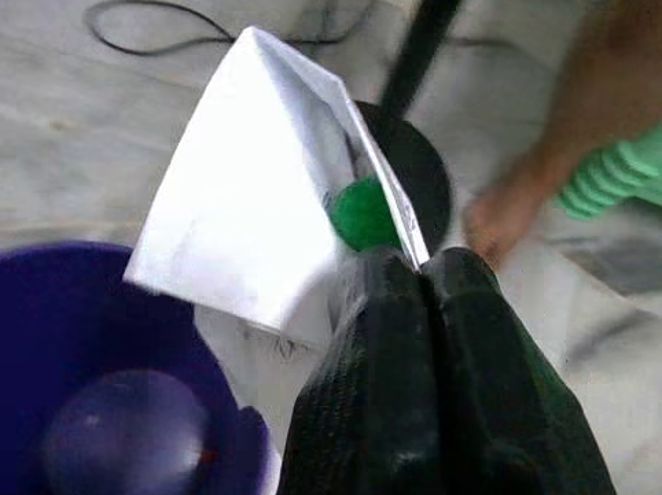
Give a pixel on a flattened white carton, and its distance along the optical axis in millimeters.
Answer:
(257,204), 118 millimeters

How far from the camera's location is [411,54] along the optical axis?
51.1 centimetres

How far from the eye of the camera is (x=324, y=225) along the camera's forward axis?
0.121 m

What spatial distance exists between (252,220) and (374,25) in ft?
2.794

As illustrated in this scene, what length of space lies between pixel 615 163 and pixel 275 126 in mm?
724

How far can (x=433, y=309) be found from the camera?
7.4 centimetres

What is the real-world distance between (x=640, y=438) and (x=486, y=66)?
62.7 cm

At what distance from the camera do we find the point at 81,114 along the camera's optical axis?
78.6 centimetres

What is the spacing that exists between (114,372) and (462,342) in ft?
2.097

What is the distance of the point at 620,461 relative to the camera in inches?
29.98

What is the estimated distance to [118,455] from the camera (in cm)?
62.0

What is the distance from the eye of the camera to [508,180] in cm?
78.4

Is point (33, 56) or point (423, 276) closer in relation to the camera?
point (423, 276)

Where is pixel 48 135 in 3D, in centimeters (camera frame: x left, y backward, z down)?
(37.7, -76.8, -15.1)

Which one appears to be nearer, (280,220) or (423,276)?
(423,276)

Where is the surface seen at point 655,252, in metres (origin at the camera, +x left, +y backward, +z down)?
(-0.523, -0.859, 0.009)

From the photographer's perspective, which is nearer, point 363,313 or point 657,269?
point 363,313

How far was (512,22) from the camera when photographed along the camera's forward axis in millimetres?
950
